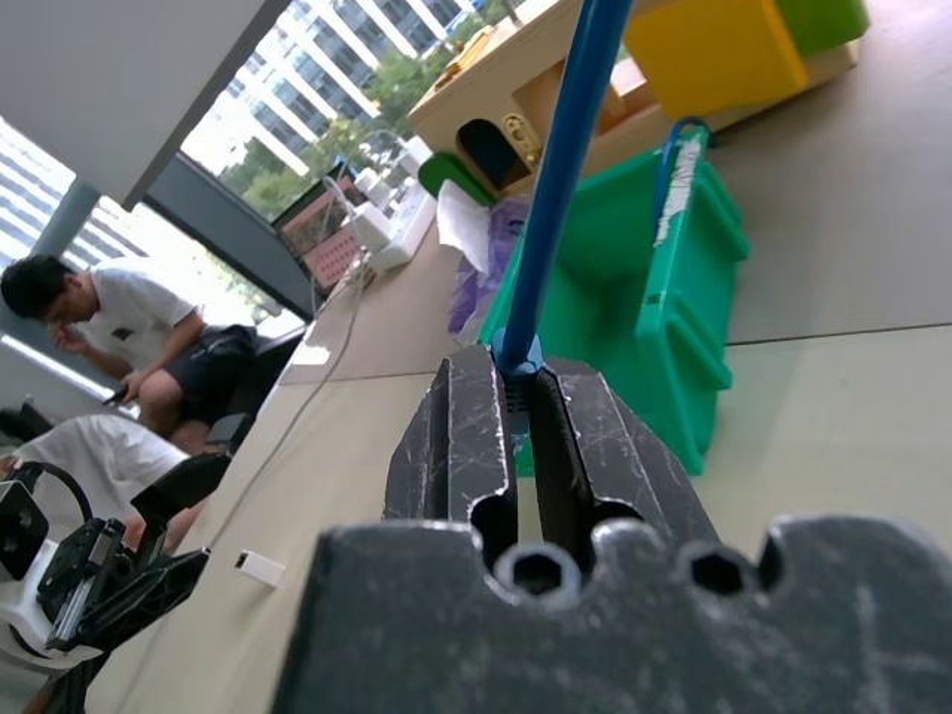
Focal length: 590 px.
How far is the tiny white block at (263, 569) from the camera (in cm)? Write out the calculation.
Physical span ≈ 3.9 cm
Edge pixels: (239, 558), (282, 578)
Apparent span = √((282 - 239)² + (578 - 558)²) = 47 px
Depth = focal length · physical span / apparent span = 590 · 3.9 / 47 = 49.0 cm
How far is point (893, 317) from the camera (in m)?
0.255
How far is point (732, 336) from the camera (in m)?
0.309
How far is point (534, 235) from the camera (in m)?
0.081
